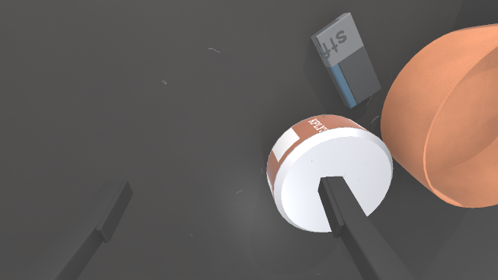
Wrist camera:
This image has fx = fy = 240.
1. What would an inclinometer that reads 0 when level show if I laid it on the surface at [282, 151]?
90 deg
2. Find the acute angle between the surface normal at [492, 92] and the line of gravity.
0 deg
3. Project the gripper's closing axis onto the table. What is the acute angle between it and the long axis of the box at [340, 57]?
56 deg
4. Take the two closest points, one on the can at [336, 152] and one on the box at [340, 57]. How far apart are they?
0.3 in
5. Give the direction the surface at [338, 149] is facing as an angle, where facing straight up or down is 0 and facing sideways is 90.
0 deg
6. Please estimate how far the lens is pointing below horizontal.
65 deg
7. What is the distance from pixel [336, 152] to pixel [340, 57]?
2.4 in
